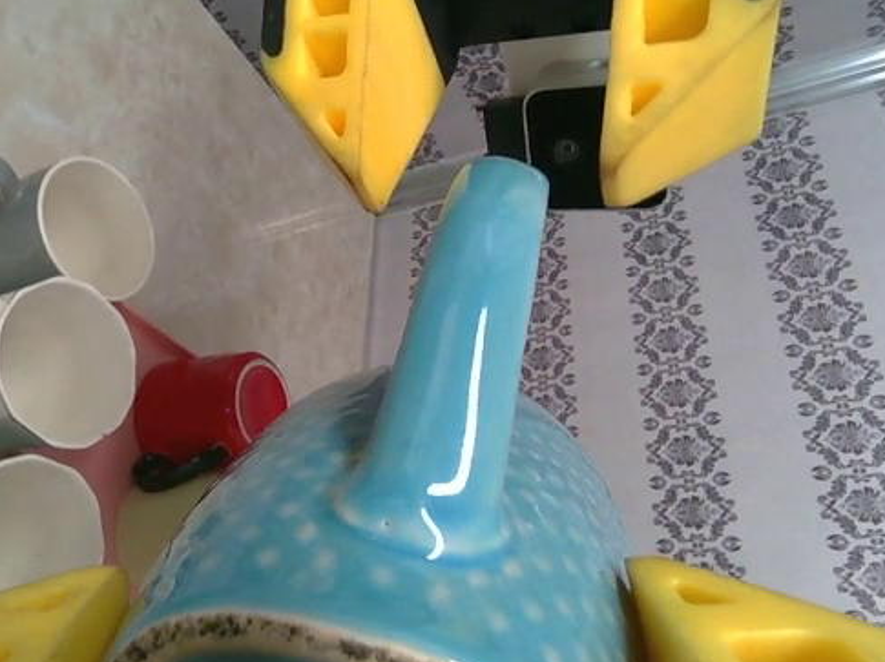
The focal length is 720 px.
Question: Would moving the gripper left in the camera's view bring it closer to the grey-handled mug near <66, 221>?
Answer: yes

Question: Should the gripper head left in the camera's view if it wants to get sideways closer to the white mug near <20, 362>?
Answer: yes

